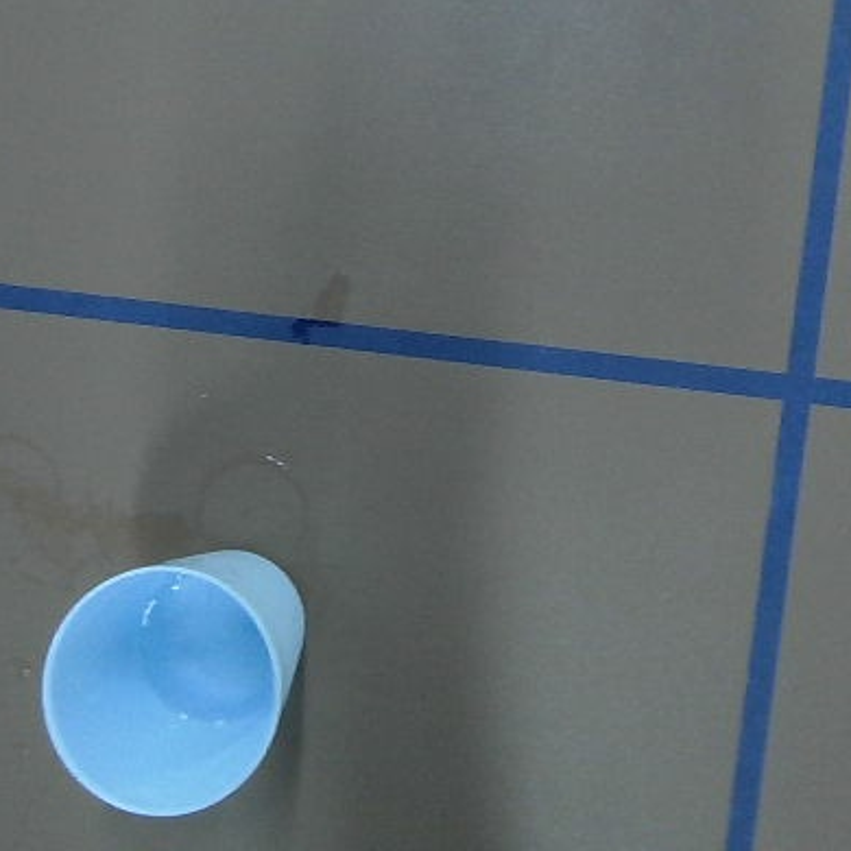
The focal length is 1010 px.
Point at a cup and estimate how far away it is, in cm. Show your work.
Position in the image: (171, 664)
Endpoints: (55, 637), (280, 712)
Span in the image = sqrt((280 - 55)**2 + (712 - 637)**2) = 237 px
True span ~ 8.7 cm
Distance = focal length * true span / span in the image = 1010 * 8.7 / 237 = 37.1 cm
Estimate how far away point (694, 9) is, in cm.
38.5
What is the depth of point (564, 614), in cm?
38.0
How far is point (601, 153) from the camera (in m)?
0.384
